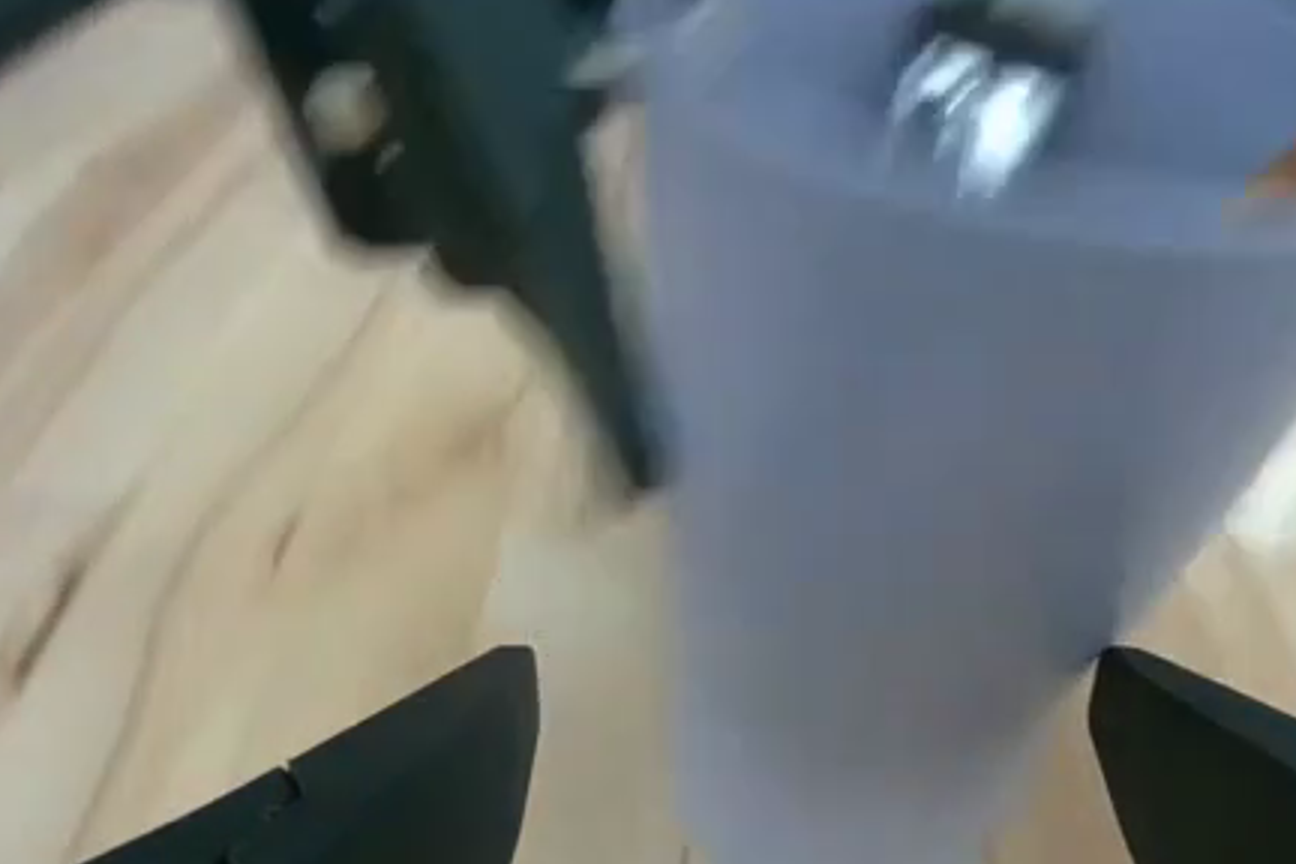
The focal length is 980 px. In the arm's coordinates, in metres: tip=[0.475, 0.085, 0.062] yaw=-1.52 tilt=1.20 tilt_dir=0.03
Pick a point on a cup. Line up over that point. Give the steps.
Cup: at (964, 472)
Spot straight below the gripper: (837, 676)
Gap right in the image ≈ 0.008 m
Gap up in the image ≈ -0.001 m
Image right, in the arm's axes = (cos(yaw), sin(yaw)) = (cos(-1.52), sin(-1.52)) = (0.051, -0.999)
Image up, in the arm's axes = (-sin(yaw), cos(yaw)) = (0.999, 0.051)
Move = gap right · image right + gap up · image up = 0.008 · (0.051, -0.999) + (-0.001) · (0.999, 0.051) = (-0.001, -0.008) m
Target = tip + move = (0.475, 0.085) + (-0.001, -0.008) = (0.474, 0.077) m
Length of the move = √((-0.001)² + (-0.008)²) = 0.008 m
Lined up before the move (within 0.02 m)? 0.008 < 0.02, so yes
